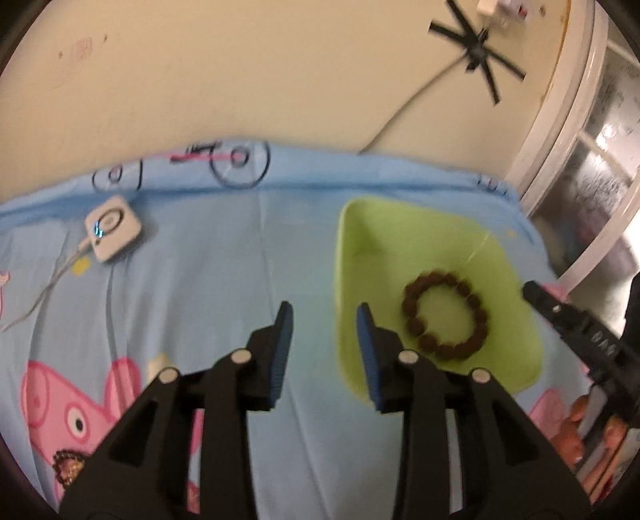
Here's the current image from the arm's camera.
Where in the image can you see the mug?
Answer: I can't tell, because I don't see any mug.
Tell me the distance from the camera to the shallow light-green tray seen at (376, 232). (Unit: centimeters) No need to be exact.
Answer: Roughly 23 centimetres.
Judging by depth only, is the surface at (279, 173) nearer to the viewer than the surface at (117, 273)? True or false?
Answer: False.
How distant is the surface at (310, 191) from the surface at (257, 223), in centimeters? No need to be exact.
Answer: Best guess: 8 centimetres.
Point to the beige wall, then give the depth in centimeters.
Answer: (280, 80), 23 centimetres
